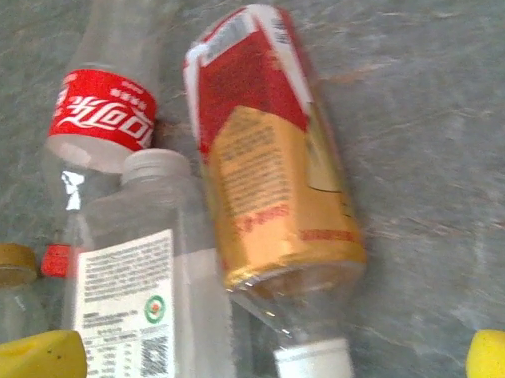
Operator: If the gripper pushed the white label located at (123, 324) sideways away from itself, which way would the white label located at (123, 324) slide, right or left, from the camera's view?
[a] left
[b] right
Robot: a
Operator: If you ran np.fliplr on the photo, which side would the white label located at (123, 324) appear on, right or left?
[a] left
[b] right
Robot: b
